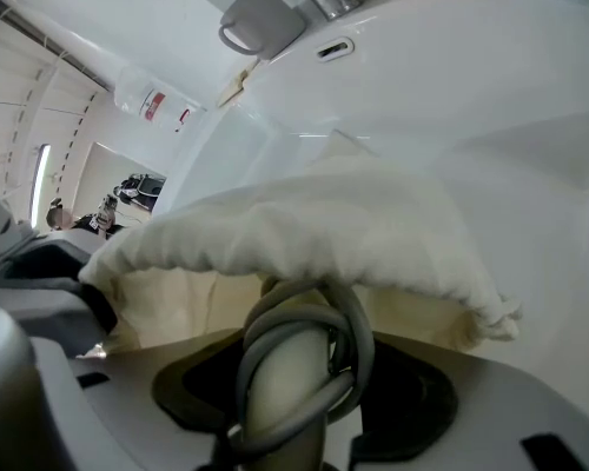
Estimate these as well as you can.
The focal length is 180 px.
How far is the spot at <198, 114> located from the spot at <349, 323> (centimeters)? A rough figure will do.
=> 148 cm
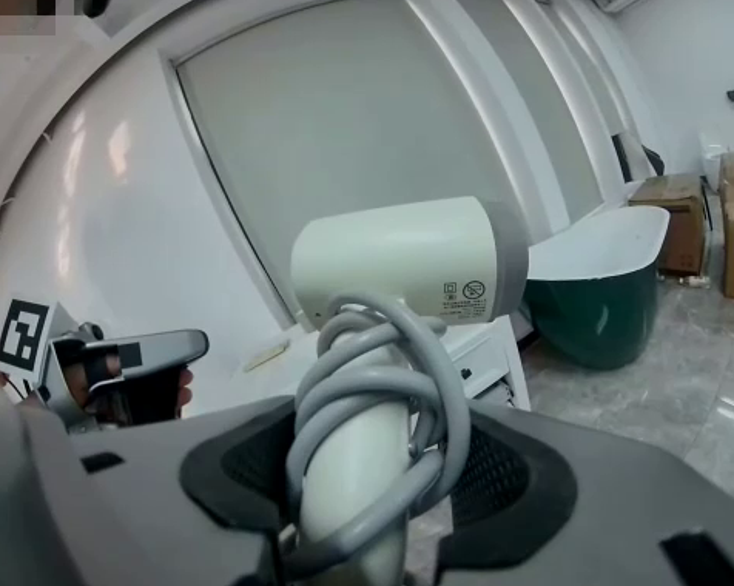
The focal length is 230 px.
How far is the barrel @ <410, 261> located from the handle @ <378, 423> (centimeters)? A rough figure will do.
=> 7 cm
